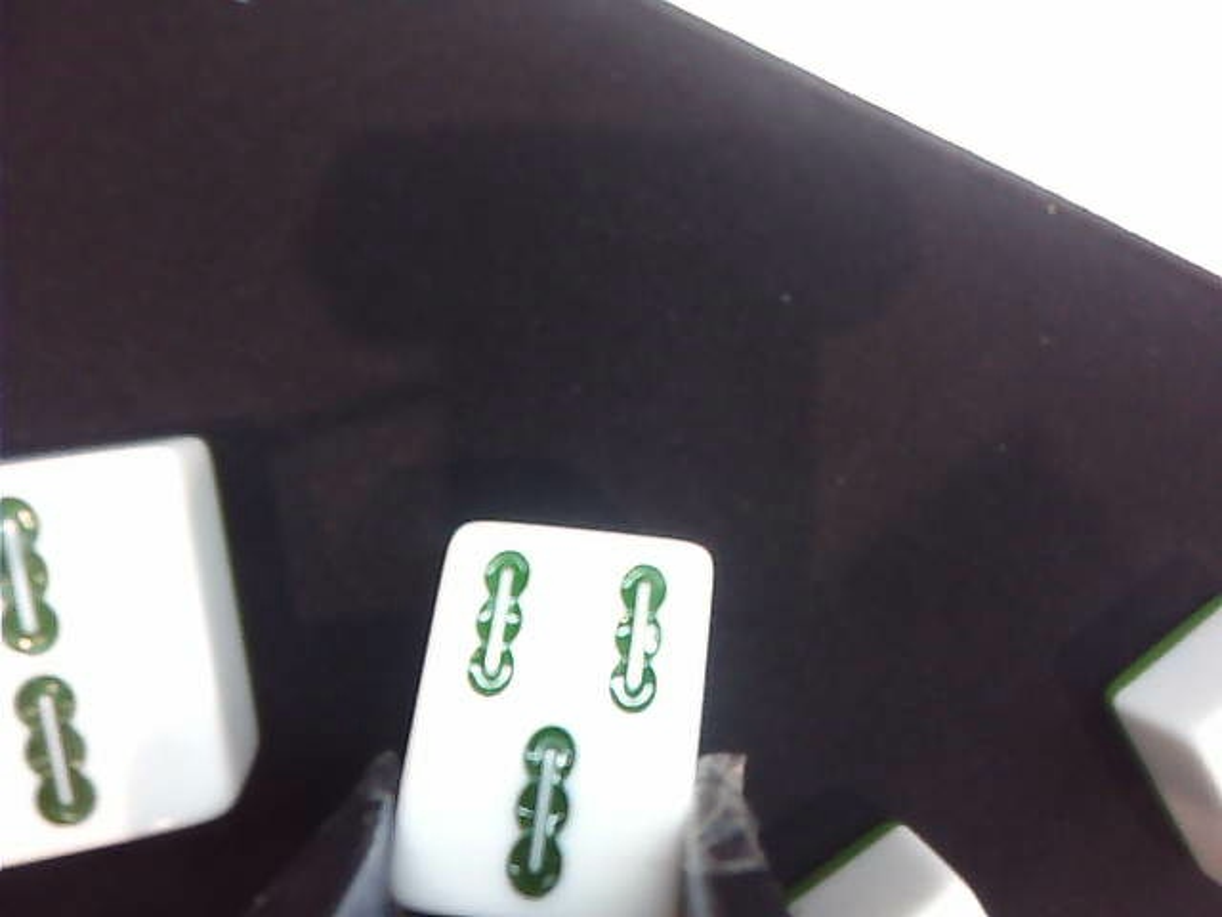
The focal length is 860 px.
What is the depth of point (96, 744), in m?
0.096
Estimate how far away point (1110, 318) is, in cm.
14.7
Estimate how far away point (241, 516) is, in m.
0.118
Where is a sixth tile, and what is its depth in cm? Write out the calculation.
Pixel: (558, 717)
Edges: (414, 712), (697, 741)
Size in the image = sqrt((697 - 414)**2 + (741 - 712)**2) = 284 px
Real size ~ 3.2 cm
Depth = focal length * real size / size in the image = 860 * 3.2 / 284 = 9.7 cm
